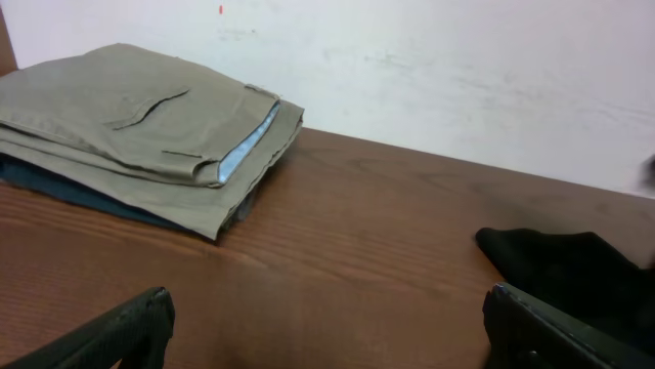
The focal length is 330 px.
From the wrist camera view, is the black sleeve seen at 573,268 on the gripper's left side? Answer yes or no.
no
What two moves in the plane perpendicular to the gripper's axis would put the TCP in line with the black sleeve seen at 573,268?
right: 299 mm, then down: 196 mm
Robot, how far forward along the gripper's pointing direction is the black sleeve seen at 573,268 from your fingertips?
approx. 248 mm
